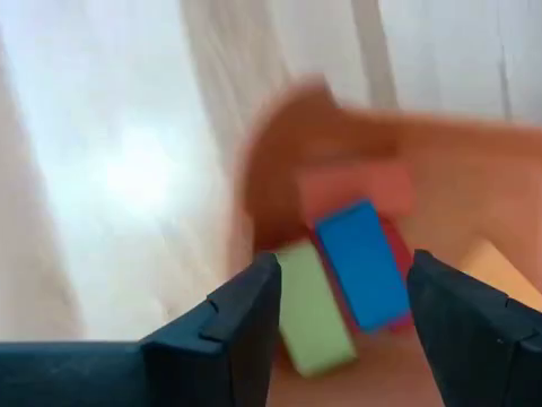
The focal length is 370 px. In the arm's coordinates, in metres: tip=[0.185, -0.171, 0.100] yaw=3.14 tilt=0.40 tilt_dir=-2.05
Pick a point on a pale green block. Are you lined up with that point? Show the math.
Pale green block: pixel (314, 331)
Spot straight below the gripper: (307, 248)
Offset right in the picture ≈ 0.003 m
Offset up in the picture ≈ -0.039 m
Picture right, in the arm's axes = (cos(yaw), sin(yaw)) = (cos(3.14), sin(3.14)) = (-1.000, 0.002)
Picture up, in the arm's axes = (-sin(yaw), cos(yaw)) = (-0.002, -1.000)
Move = offset right × picture right + offset up × picture up = 0.003 × (-1.000, 0.002) + (-0.039) × (-0.002, -1.000) = (-0.003, 0.039) m
Target = tip + move = (0.185, -0.171) + (-0.003, 0.039) = (0.182, -0.132) m
Distance to move = √((-0.003)² + 0.039²) = 0.039 m
Lined up (within 0.02 m)? 0.039 ≥ 0.02, so no
